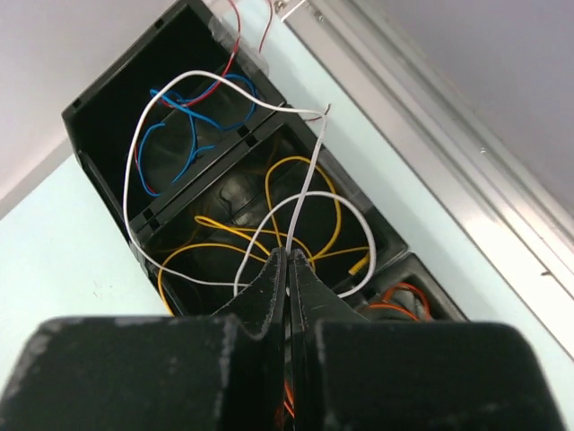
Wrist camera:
- For my depth test, please say which of the point at (10,124) and the point at (509,388) is the farther object. Reply in plain English.
- For the point at (10,124) versus the point at (509,388), the deeper object is the point at (10,124).
- Find how much deeper the point at (141,186) is than the point at (482,234) in this image. Use millimeters. Reply in plain English.
- The point at (141,186) is farther from the camera than the point at (482,234) by 61mm.
- Find the depth of the point at (154,275). Use millimeters. Reply in plain English.
- The camera is separated from the point at (154,275) by 279mm.
- the depth at the point at (2,263)? Use millimeters. Reply in plain English.
- The estimated depth of the point at (2,263) from the camera is 376mm.
- Distance between the point at (482,234) and the point at (154,275) please
Use millimeters. Reply in plain English.
- The actual distance between the point at (482,234) and the point at (154,275) is close to 259mm.
